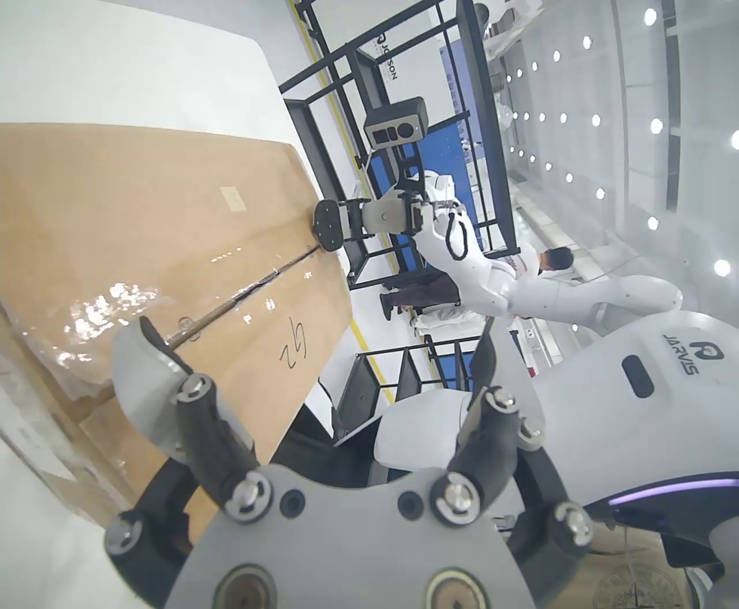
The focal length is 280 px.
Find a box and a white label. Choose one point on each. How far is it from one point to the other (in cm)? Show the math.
Box: at (104, 208), depth: about 12.9 cm
White label: at (229, 193), depth: about 21.3 cm
Gap across the image: about 4.8 cm
Depth gap = 21.3 - 12.9 = 8.4 cm
Straight-line distance = sqrt(gap across the image^2 + depth gap^2) = sqrt(4.8^2 + 8.4^2) = 9.7 cm
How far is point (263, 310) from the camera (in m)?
0.22
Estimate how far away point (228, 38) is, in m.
0.49
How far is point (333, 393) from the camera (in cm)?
172.4
